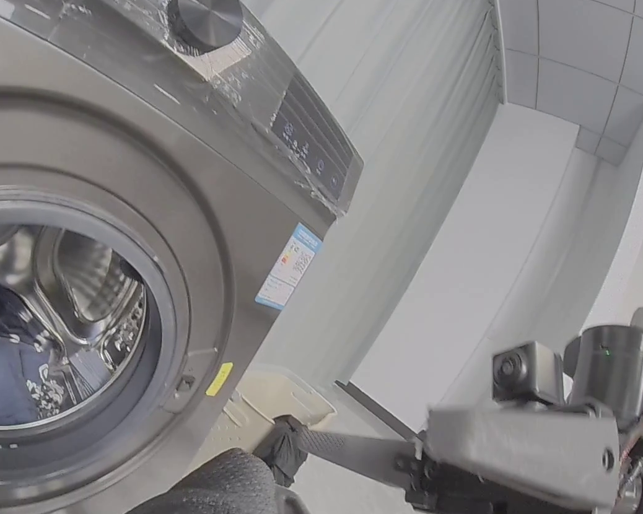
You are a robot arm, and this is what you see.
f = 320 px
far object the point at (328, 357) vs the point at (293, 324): the point at (328, 357)
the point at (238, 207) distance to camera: 0.3 m
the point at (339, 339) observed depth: 2.1 m
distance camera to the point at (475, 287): 2.4 m
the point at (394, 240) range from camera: 2.0 m
